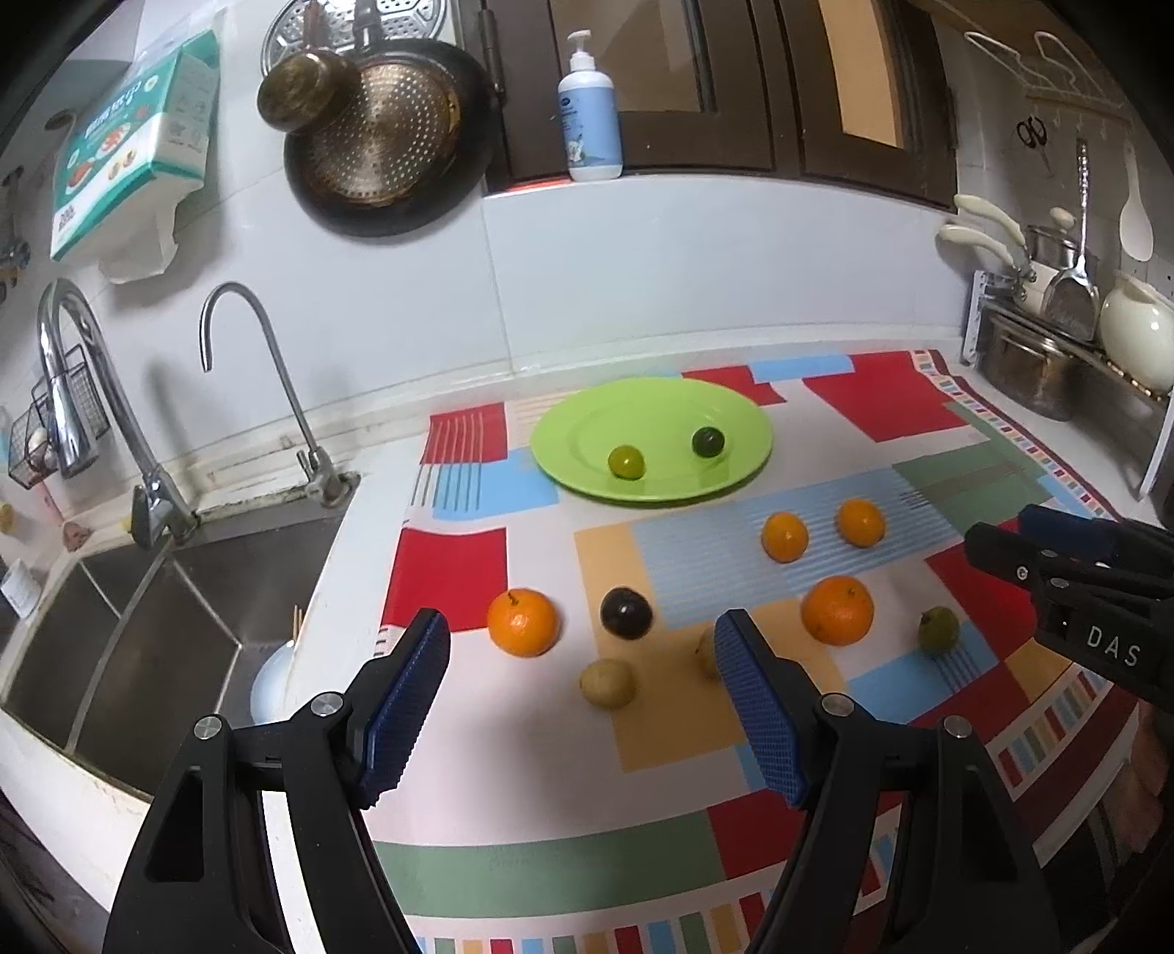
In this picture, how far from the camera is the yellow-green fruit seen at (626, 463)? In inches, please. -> Approx. 13.8 in.
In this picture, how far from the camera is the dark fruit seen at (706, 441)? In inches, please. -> Approx. 14.3 in.
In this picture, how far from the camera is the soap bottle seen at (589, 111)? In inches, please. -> Approx. 13.0 in.
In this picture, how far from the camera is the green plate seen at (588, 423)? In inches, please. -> Approx. 17.4 in.
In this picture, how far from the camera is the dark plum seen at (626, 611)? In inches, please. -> Approx. 9.4 in.
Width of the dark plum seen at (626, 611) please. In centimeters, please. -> Approx. 3.1 cm.
